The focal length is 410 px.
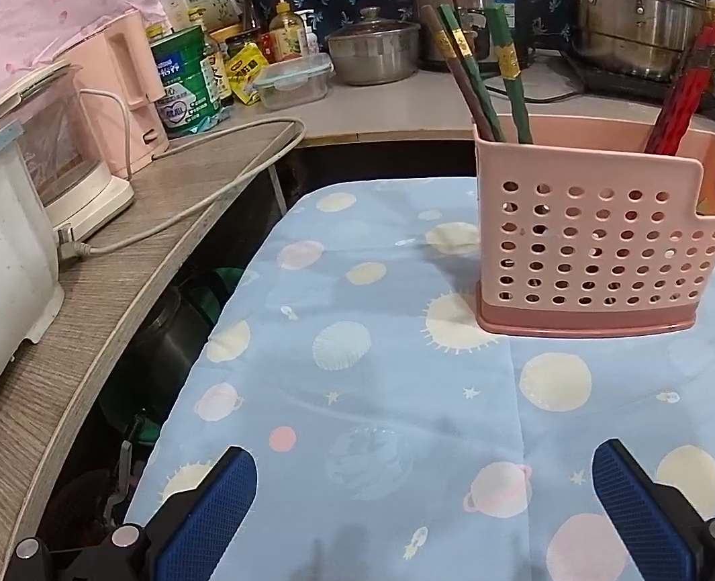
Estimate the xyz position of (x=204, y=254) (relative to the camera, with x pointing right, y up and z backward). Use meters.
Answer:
(-0.239, 0.058, -0.612)

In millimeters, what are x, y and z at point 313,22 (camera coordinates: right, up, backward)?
(-152, 761, -996)

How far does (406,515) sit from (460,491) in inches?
1.35

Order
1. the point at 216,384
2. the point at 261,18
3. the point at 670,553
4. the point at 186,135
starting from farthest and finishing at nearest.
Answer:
1. the point at 261,18
2. the point at 186,135
3. the point at 216,384
4. the point at 670,553

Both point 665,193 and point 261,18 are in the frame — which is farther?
point 261,18

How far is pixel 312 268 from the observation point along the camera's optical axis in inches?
15.31

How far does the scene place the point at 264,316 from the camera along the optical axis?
0.35 metres

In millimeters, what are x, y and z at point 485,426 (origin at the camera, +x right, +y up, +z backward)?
(78, -84, -236)

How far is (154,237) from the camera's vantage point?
37.8cm

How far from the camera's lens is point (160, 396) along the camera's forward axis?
0.50 metres

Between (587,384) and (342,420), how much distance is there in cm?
16.7

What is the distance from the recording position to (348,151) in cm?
59.3

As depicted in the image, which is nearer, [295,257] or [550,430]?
[550,430]

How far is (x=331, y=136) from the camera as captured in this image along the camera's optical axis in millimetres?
557

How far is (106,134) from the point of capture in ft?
1.58

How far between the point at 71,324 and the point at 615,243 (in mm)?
430

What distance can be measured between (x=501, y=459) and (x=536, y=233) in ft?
0.45

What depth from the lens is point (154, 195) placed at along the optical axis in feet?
1.52

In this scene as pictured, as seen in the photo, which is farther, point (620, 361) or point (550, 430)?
point (620, 361)

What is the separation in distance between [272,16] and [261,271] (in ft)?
2.62

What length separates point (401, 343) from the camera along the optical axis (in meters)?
0.30

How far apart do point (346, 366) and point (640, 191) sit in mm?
228

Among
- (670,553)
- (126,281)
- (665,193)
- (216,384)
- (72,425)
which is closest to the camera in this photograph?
(670,553)
